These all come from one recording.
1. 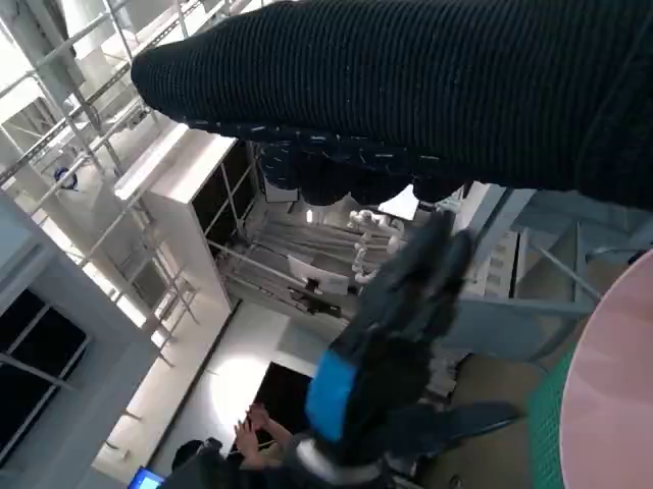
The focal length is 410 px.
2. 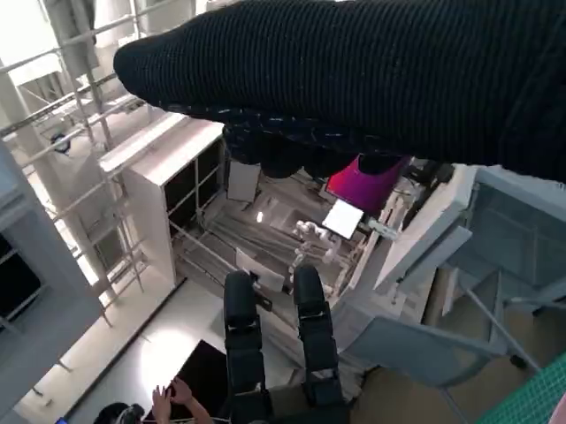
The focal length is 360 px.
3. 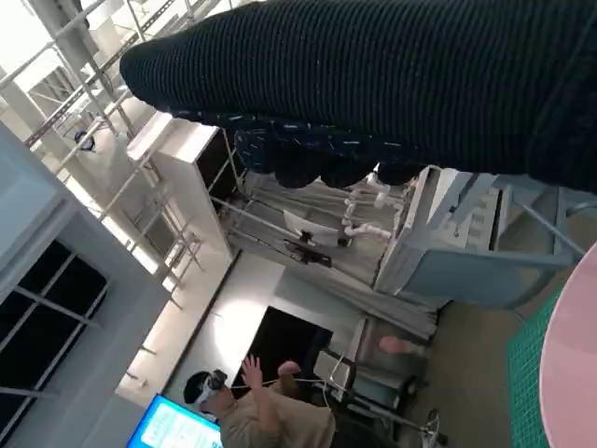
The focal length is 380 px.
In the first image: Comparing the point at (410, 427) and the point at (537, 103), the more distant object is the point at (410, 427).
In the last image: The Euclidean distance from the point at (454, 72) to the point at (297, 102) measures 2.9 centimeters.
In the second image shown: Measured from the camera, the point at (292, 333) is 420.6 centimeters away.
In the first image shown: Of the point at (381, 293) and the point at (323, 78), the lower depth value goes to the point at (323, 78).
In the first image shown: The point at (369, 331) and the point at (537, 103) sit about 14.4 centimeters from each other.
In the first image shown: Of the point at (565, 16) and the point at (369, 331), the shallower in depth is the point at (565, 16).
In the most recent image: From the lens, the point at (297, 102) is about 7.4 centimeters away.
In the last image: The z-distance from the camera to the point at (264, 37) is 7.4 centimeters.
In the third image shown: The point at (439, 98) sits 6.5 centimeters from the camera.
